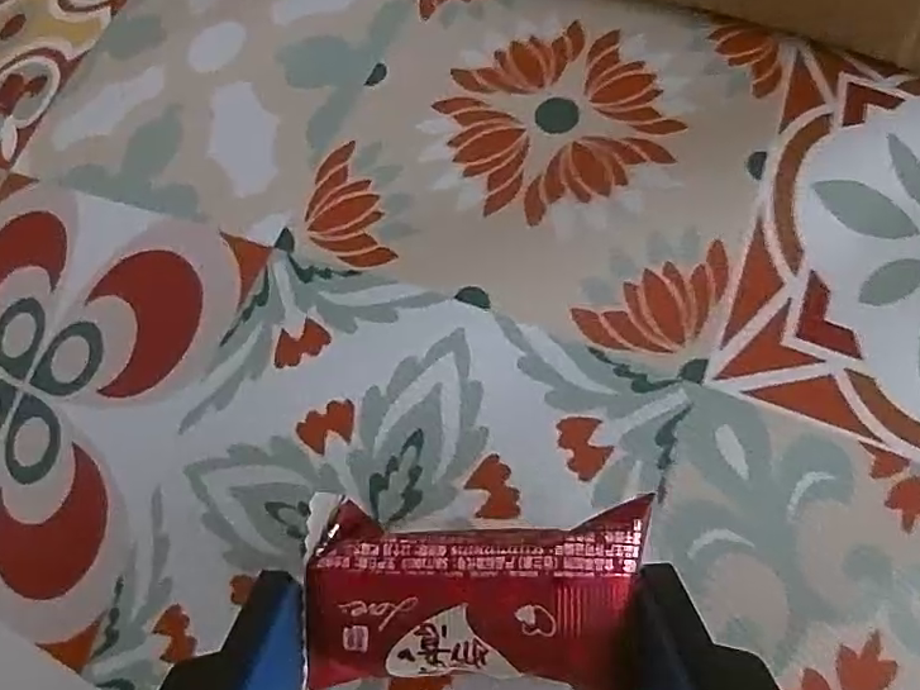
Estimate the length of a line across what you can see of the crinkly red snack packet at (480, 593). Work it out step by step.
Physical span ≈ 4.7 cm
Edges: (307, 578), (627, 606)
Span in the image = √((627 - 307)² + (606 - 578)²) = 321 px
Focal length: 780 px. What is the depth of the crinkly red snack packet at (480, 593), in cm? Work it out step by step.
Depth = focal length × physical span / span in the image = 780 × 4.7 / 321 = 11.4 cm
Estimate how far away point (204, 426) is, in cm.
15.2
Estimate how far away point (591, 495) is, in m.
0.138
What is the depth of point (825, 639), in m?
0.123
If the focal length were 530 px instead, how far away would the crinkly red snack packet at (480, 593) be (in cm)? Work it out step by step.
Depth = focal length × physical span / span in the image = 530 × 4.7 / 321 = 7.8 cm
